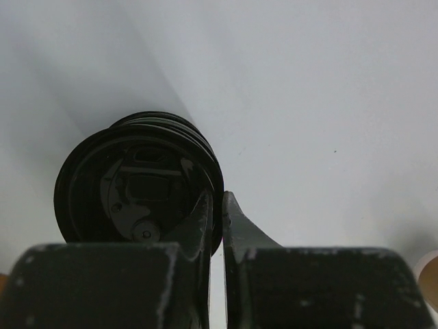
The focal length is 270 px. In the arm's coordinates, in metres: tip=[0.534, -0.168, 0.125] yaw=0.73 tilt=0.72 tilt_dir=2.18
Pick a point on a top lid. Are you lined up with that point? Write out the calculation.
Top lid: at (137, 178)
Going straight down, the gripper lands at: (207, 166)
Error right in the image ≈ -0.047 m
Error up in the image ≈ 0.009 m (measured parallel to the ground, though from here the point appears below the landing spot)
Image right, in the arm's axes = (cos(yaw), sin(yaw)) = (cos(0.73), sin(0.73)) = (0.745, 0.667)
Image up, in the arm's axes = (-sin(yaw), cos(yaw)) = (-0.667, 0.745)
Move = error right * image right + error up * image up = -0.047 * (0.745, 0.667) + 0.009 * (-0.667, 0.745) = (-0.041, -0.025) m
Goal = tip + move = (0.534, -0.168) + (-0.041, -0.025) = (0.493, -0.193) m
Length of the move = sqrt((-0.041)^2 + (-0.025)^2) = 0.048 m
Lined up (within 0.02 m)? 0.048 >= 0.02, so no
